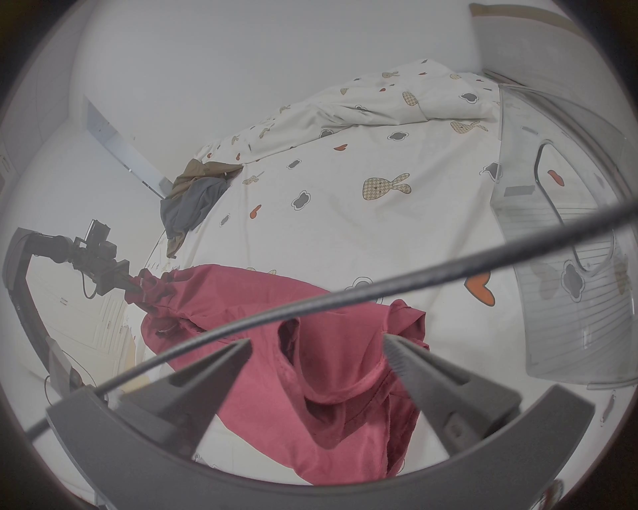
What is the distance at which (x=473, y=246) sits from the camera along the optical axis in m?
0.15

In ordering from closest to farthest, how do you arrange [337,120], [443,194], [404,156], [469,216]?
[469,216] → [443,194] → [404,156] → [337,120]

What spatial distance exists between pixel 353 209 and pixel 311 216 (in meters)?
0.07

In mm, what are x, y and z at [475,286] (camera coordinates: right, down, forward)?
(159, 31, 136)

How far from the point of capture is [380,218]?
9.04 inches

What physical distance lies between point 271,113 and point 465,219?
1186 mm

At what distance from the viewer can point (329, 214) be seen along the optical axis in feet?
0.92

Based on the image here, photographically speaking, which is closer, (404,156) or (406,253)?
(406,253)

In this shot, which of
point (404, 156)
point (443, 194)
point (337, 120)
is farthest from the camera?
point (337, 120)

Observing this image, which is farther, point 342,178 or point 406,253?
point 342,178

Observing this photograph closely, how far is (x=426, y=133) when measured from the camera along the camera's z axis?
282 mm

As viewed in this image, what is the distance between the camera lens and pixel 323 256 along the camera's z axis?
24.2cm

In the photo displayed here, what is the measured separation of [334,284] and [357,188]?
6.78 inches

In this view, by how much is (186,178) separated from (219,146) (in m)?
0.53

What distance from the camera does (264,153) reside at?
0.63 meters

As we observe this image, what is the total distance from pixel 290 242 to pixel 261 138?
23.52 inches

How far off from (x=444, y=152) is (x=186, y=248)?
0.77 m

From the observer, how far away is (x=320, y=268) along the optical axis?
0.23 m

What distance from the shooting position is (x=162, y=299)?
306 millimetres

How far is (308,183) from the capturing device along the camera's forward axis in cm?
35.9

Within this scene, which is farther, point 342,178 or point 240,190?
point 240,190

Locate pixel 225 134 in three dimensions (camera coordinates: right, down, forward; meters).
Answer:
(-0.697, -0.905, 1.026)

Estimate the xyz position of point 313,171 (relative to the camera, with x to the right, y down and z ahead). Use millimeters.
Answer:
(-11, -197, 379)
